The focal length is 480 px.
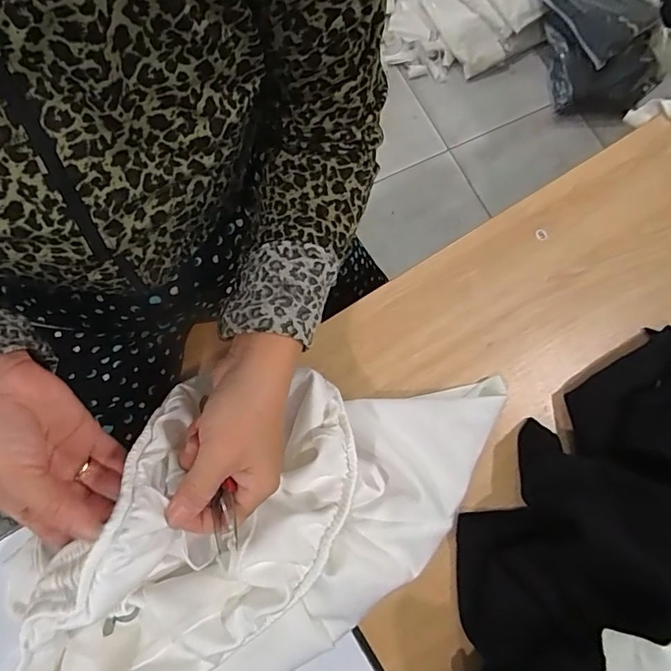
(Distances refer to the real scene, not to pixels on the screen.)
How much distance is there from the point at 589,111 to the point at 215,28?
4.900 ft

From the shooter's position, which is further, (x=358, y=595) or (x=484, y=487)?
(x=484, y=487)

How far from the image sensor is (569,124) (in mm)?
1444

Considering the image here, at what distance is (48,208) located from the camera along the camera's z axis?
23.6 cm

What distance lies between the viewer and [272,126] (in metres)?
0.331

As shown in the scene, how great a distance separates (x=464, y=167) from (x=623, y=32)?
20.34 inches

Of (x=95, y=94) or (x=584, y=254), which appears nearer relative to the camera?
(x=95, y=94)

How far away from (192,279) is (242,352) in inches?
5.03

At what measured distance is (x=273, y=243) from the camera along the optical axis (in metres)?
0.335

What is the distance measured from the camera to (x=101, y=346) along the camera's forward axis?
43.4 cm

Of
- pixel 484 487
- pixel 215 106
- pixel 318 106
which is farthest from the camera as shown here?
pixel 484 487

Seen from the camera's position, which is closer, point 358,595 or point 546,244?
point 358,595

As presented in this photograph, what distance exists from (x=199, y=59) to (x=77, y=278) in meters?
0.192

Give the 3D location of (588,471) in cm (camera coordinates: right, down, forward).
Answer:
(20.0, 10.8, 42.1)

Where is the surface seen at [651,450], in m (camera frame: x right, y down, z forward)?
(0.255, 0.092, 0.435)

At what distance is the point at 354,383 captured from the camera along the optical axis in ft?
1.444

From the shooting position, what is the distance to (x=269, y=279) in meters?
0.325

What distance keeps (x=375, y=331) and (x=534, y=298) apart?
0.151 metres

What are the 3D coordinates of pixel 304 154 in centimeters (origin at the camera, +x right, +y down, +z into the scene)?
(-2.4, -13.0, 33.8)

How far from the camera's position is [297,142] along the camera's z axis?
0.340 m

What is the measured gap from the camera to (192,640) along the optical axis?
31.9 cm

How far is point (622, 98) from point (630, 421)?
128.6 cm

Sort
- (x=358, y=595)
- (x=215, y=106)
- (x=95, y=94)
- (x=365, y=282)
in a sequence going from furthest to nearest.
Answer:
(x=365, y=282) > (x=358, y=595) > (x=215, y=106) > (x=95, y=94)
